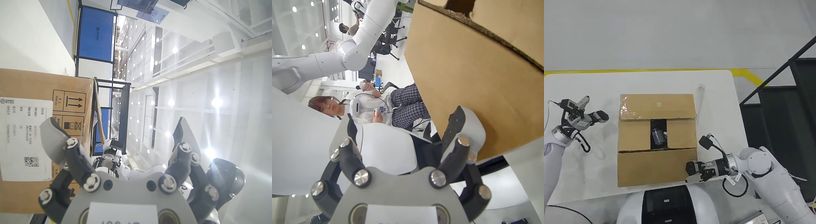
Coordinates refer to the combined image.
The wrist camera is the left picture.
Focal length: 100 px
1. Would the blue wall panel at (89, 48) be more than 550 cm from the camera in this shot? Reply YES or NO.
NO.
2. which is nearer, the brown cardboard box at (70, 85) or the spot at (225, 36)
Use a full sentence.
Of the brown cardboard box at (70, 85) and the spot at (225, 36), the one in front from the camera's view is the brown cardboard box at (70, 85).
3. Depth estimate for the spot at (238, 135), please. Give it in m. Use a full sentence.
In camera coordinates, the spot at (238, 135) has a depth of 3.297 m.
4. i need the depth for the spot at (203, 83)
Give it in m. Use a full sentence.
The range from the camera to the spot at (203, 83) is 4.306 m.
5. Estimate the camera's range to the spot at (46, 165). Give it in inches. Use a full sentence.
Looking through the camera, the spot at (46, 165) is about 5.8 in away.
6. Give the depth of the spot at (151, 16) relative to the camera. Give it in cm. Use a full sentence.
The depth of the spot at (151, 16) is 282.5 cm.
